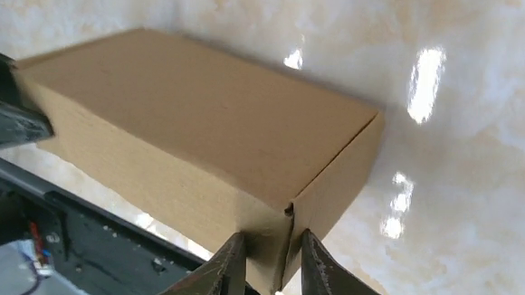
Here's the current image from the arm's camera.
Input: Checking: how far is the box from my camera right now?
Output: About 15.2 cm
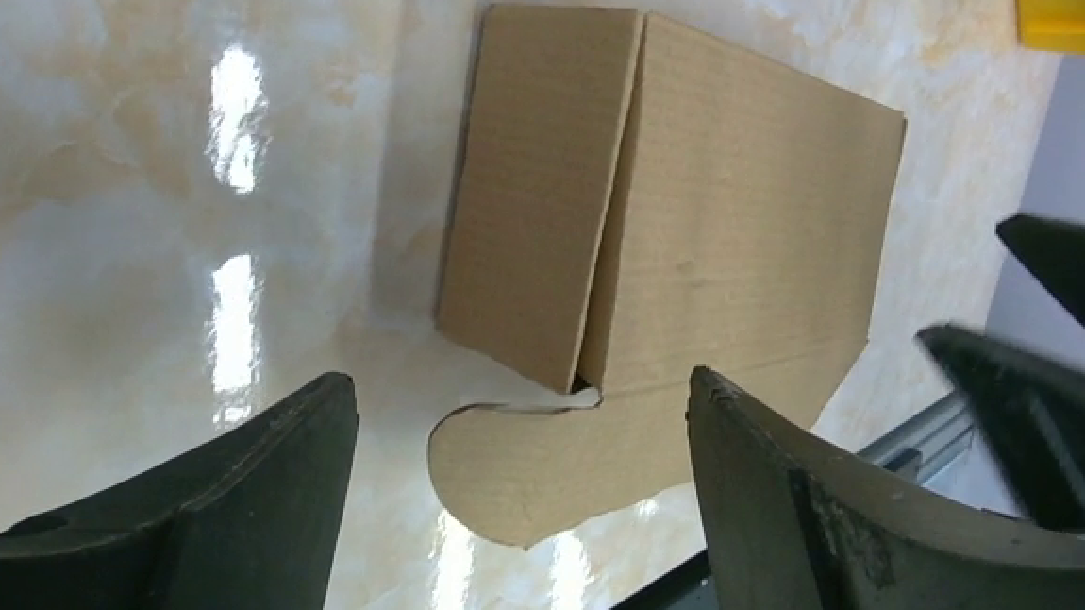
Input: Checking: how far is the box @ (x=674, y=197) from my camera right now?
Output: About 18.2 cm
